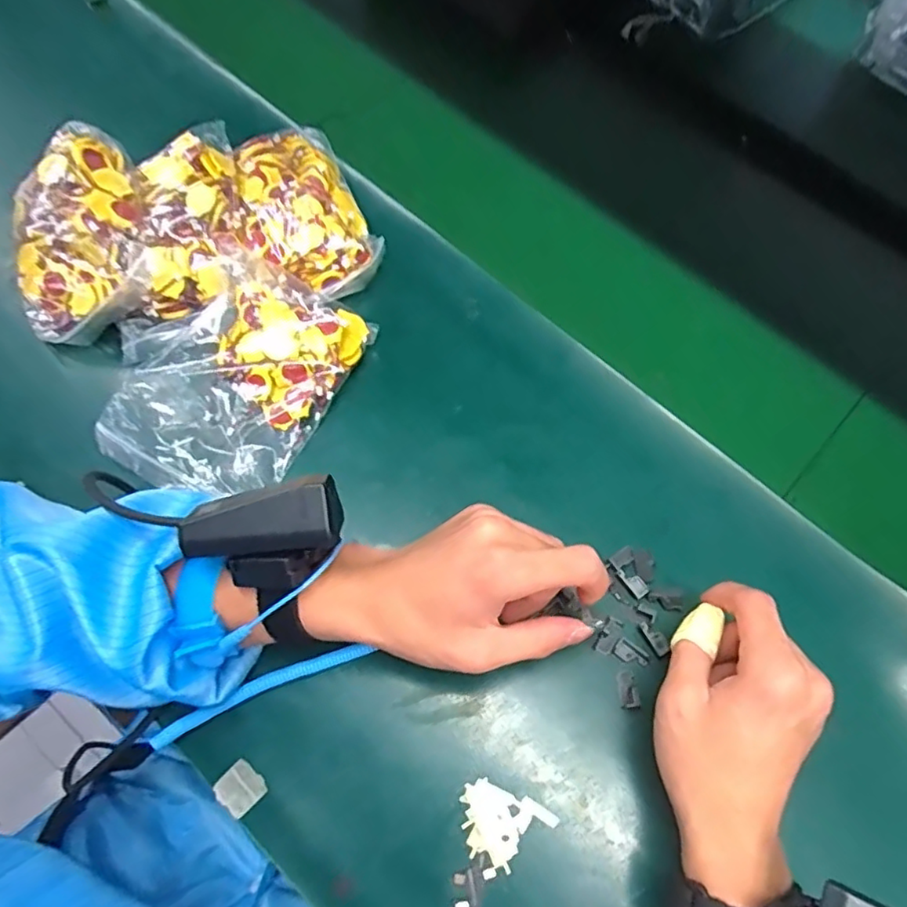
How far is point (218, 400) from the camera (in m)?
0.378
